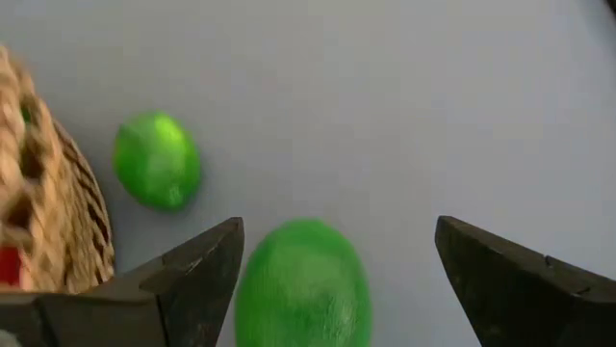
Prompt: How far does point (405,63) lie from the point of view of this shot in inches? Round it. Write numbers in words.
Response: ten inches

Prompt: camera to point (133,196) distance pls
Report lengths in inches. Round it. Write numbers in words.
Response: seven inches

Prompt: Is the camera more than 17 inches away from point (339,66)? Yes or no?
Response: no

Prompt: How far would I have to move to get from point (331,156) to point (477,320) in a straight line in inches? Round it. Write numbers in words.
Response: six inches

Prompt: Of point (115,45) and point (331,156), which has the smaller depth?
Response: point (331,156)

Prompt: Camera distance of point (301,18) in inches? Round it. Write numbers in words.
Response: eleven inches

